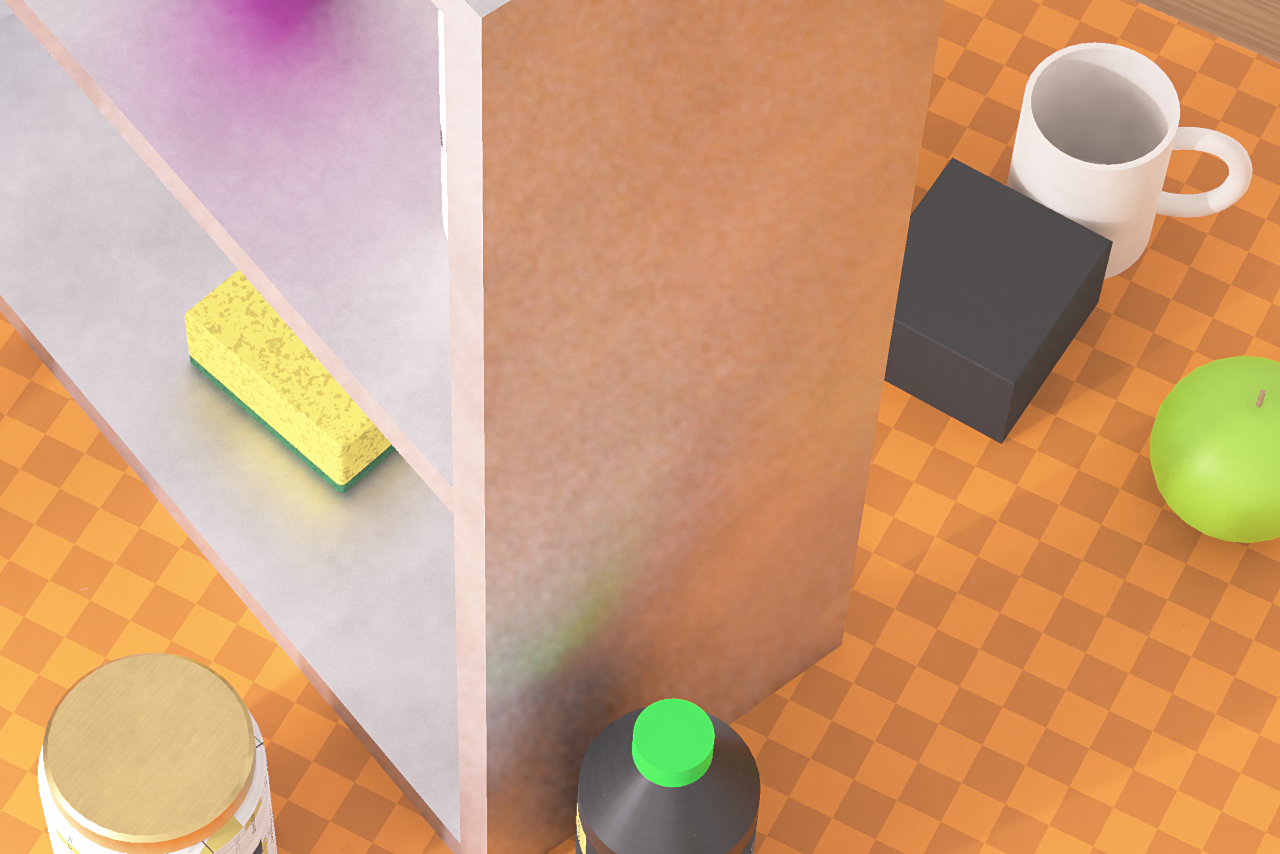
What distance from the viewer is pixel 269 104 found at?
4.619 feet

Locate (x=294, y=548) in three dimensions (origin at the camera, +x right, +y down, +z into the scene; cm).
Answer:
(-14.3, 5.0, 163.9)

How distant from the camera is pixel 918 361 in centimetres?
168.1

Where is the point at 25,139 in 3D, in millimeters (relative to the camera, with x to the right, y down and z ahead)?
(-270, -126, 1739)

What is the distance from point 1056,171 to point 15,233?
17.67 inches

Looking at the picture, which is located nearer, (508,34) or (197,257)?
(508,34)

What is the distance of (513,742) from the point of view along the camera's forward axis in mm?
1479

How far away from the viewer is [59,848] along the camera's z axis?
1.490m

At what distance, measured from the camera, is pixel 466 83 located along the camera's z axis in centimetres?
111.4

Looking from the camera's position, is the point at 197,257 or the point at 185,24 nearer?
the point at 185,24

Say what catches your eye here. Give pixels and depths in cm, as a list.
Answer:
- bottle [667,785]: 146.3 cm
- box [989,298]: 167.3 cm

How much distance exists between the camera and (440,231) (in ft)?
4.535

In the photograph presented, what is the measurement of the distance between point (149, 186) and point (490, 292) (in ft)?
1.830

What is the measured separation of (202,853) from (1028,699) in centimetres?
36.5

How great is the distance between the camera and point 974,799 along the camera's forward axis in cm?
160.9

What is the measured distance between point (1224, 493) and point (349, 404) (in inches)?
14.22

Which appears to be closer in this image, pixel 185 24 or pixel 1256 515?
pixel 185 24

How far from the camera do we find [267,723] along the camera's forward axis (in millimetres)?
1617
